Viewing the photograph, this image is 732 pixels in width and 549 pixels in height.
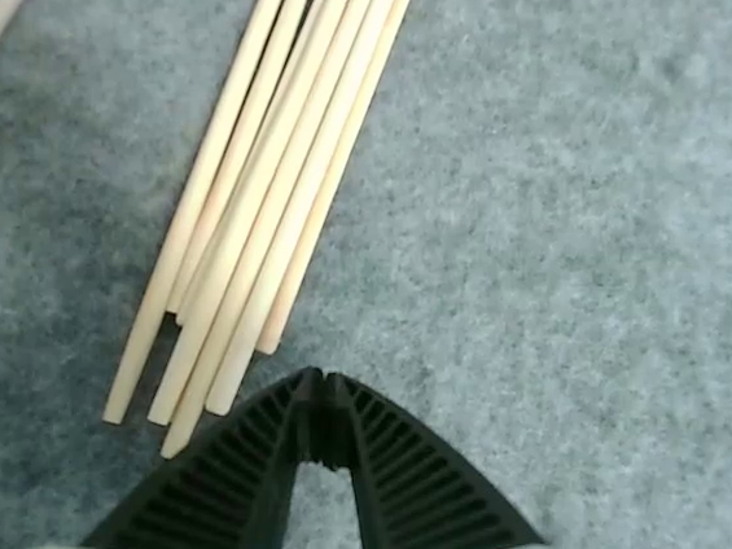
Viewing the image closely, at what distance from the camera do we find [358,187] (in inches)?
6.06

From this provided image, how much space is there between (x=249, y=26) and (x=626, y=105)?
0.108 meters

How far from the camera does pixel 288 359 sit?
0.464 feet

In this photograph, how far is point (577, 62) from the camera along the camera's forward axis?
0.169m

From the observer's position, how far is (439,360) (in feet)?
0.474

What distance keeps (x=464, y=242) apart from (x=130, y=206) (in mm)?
86

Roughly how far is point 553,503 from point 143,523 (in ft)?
0.318

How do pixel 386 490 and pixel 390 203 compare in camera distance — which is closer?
pixel 386 490

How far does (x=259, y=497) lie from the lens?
0.288 ft

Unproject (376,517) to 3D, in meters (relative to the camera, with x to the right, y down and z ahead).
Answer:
(0.002, 0.036, 0.086)

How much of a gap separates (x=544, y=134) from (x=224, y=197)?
0.291 ft

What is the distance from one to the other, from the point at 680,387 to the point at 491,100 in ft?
0.297

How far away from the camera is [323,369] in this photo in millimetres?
142

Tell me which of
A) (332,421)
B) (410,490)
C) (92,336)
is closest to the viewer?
(410,490)

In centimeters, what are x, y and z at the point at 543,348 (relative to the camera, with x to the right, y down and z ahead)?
(4.5, 1.9, 14.8)

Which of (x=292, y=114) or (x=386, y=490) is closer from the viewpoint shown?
(x=386, y=490)

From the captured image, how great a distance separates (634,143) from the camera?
0.539ft

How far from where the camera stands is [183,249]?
0.474 feet

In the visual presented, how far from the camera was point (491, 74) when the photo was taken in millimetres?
166

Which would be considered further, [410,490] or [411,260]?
[411,260]

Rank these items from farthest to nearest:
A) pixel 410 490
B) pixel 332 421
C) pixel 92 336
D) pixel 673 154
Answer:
1. pixel 673 154
2. pixel 92 336
3. pixel 332 421
4. pixel 410 490

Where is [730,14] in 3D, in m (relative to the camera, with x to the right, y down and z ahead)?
(0.111, -0.079, 0.178)

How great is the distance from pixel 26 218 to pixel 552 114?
141mm
